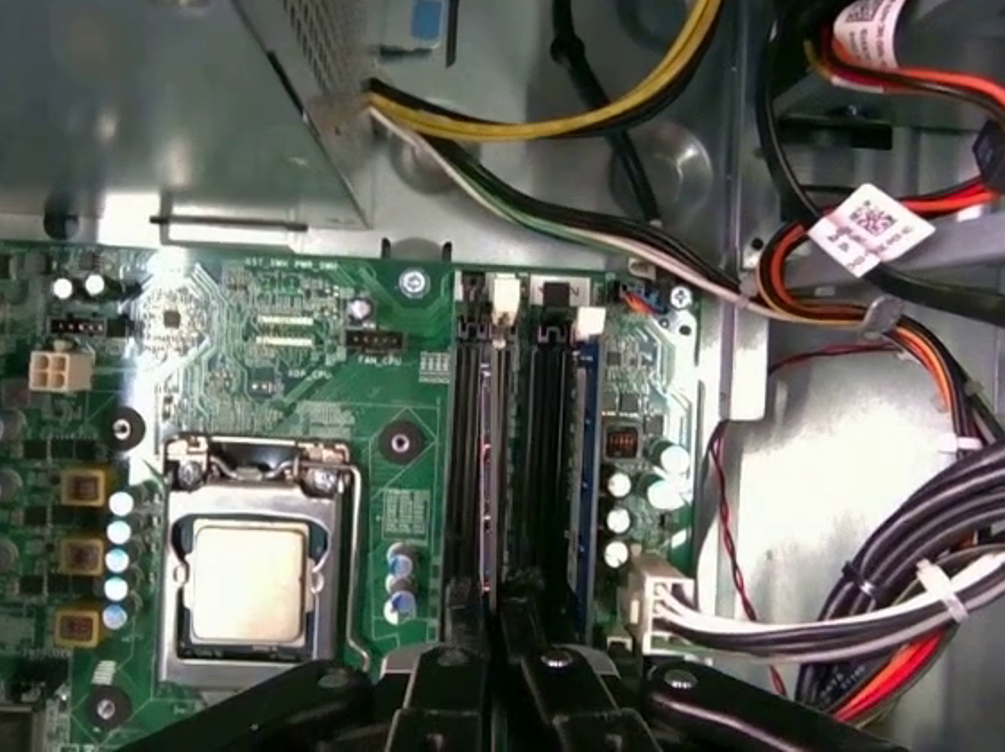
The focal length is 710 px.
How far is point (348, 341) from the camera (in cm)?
18.8
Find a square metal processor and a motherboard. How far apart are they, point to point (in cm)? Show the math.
Square metal processor: at (244, 595), depth ≈ 18.6 cm
Motherboard: at (181, 473), depth ≈ 18.9 cm
Gap in the image plane ≈ 3.6 cm
Depth gap = 18.9 − 18.6 = 0.3 cm
Distance = √(gap in the image plane² + depth gap²) = √(3.6² + 0.3²) = 3.6 cm
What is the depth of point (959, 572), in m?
0.14
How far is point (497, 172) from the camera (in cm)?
20.5
